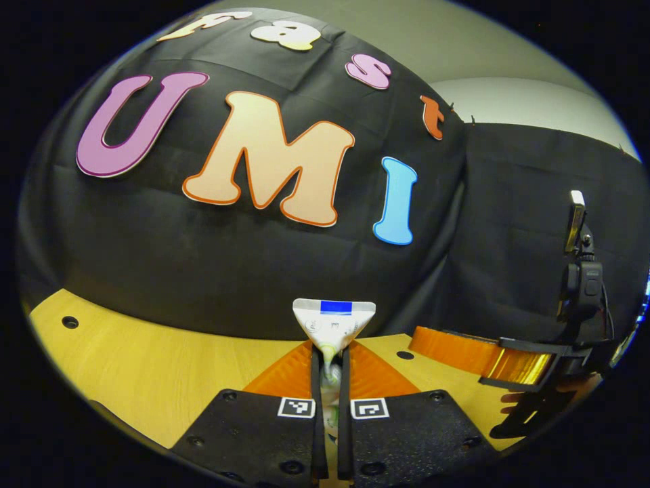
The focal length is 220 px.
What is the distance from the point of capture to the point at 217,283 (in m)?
0.398

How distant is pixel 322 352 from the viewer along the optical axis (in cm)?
10.5

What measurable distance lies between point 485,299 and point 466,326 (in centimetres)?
14.7

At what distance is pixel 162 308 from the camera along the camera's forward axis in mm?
342

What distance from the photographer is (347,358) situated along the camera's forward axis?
9.8 centimetres

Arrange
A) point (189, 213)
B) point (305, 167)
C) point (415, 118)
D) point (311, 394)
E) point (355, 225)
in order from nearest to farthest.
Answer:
point (311, 394) → point (189, 213) → point (305, 167) → point (355, 225) → point (415, 118)

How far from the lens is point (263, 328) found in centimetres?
45.5

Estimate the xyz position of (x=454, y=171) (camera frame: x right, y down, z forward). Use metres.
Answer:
(0.533, -0.351, 0.739)

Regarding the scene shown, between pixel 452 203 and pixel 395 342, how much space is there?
0.636 metres

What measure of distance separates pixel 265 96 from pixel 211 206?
0.313m

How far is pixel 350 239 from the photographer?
1.759ft

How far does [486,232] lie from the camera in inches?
25.98

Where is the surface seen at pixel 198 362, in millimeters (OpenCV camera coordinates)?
(-232, 236, 285)

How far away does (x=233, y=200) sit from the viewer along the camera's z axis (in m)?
0.393

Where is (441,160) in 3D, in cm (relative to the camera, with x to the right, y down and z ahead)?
(44.1, -36.9, 69.4)

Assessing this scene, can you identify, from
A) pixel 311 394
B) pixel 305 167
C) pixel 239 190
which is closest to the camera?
pixel 311 394

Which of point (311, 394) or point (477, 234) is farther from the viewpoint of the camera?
point (477, 234)

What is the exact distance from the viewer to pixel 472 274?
0.680m

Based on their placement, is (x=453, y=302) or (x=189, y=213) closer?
(x=189, y=213)

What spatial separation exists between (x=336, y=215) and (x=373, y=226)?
0.117 meters

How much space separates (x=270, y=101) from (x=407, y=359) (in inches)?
31.58

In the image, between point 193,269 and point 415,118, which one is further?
point 415,118

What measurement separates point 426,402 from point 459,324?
2.832 feet
